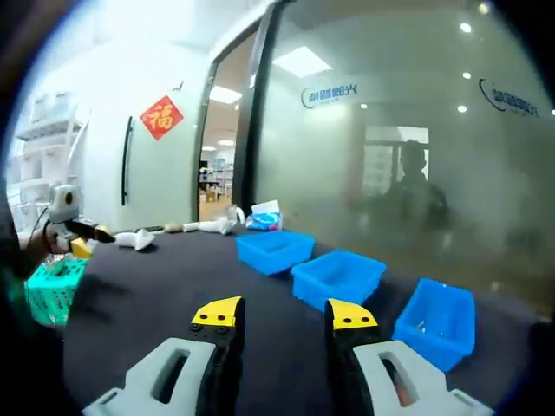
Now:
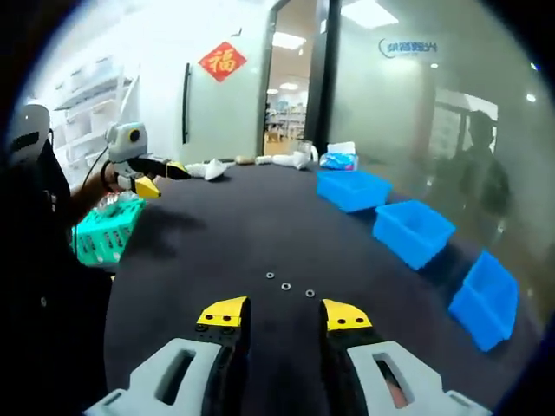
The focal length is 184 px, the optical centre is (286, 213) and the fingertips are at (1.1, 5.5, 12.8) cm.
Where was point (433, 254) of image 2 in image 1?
[364, 298]
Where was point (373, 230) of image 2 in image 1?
[293, 292]
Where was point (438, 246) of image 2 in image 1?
[369, 289]
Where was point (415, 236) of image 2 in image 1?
[339, 288]
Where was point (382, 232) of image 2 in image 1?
[302, 292]
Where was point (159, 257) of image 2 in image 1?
[100, 323]
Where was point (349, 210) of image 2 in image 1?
[270, 272]
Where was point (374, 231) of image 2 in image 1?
[294, 292]
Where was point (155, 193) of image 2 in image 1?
[89, 254]
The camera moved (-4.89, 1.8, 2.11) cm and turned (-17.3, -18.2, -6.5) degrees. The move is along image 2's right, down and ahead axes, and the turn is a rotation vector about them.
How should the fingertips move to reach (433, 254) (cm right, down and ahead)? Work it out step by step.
In image 1: (364, 298)
Lens distortion: too large to triangulate
Estimated depth ≈ 22.4 cm
Right of the camera ≈ 24.0 cm
Down from the camera ≈ 6.7 cm
From the fingertips = (right, down, depth) - fingertips = (24.0, 6.7, 22.4) - (1.1, 5.5, 12.8) = (22.9, 1.2, 9.6) cm
Between the fingers? no
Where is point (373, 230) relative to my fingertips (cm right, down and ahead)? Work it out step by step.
In image 1: (293, 292)
Lens distortion: too large to triangulate
Estimated depth ≈ 29.7 cm
Right of the camera ≈ 15.3 cm
Down from the camera ≈ 3.1 cm
From the fingertips = (right, down, depth) - fingertips = (15.3, 3.1, 29.7) - (1.1, 5.5, 12.8) = (14.2, -2.4, 16.9) cm
Between the fingers? no
